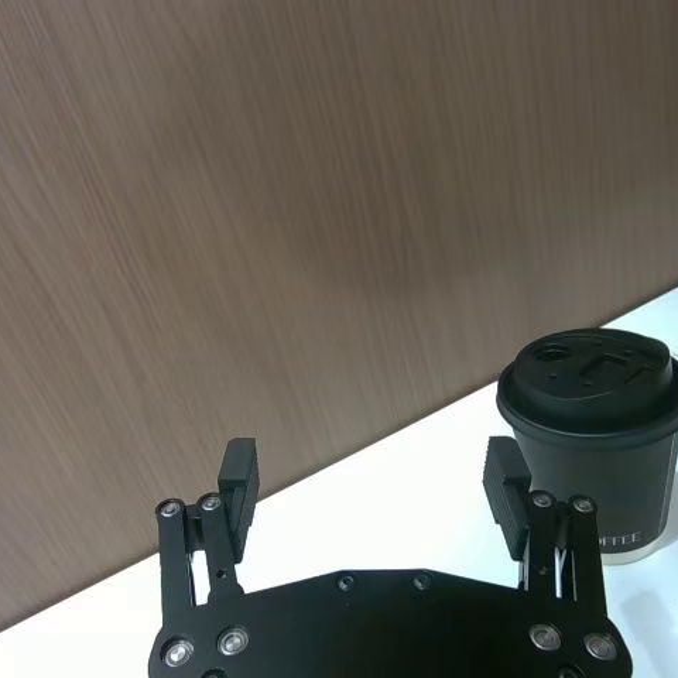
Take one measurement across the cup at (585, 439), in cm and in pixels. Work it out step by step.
Real span ≈ 8.1 cm
Edges: (505, 420), (676, 461)
Span in the image = √((676 - 505)² + (461 - 420)²) = 176 px
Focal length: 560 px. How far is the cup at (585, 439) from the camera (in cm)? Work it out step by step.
Distance from the camera = focal length · real span / span in the image = 560 · 8.1 / 176 = 25.8 cm
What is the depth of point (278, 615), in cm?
11.6
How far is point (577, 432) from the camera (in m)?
0.25
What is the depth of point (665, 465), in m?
0.26
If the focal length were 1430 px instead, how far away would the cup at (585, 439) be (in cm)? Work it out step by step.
Distance from the camera = focal length · real span / span in the image = 1430 · 8.1 / 176 = 65.8 cm
